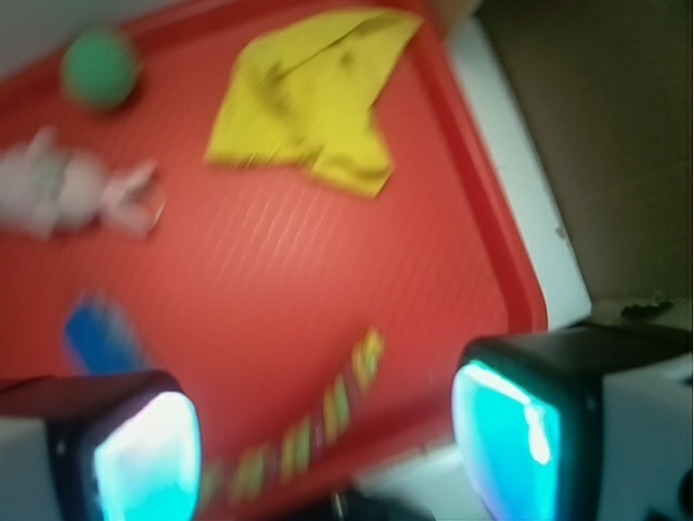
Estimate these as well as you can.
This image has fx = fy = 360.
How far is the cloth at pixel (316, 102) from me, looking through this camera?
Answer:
211 millimetres
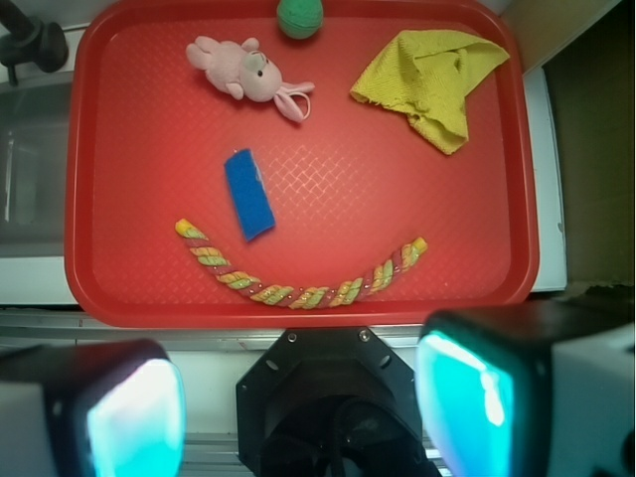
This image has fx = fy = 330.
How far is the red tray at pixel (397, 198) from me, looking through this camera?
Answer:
294 millimetres
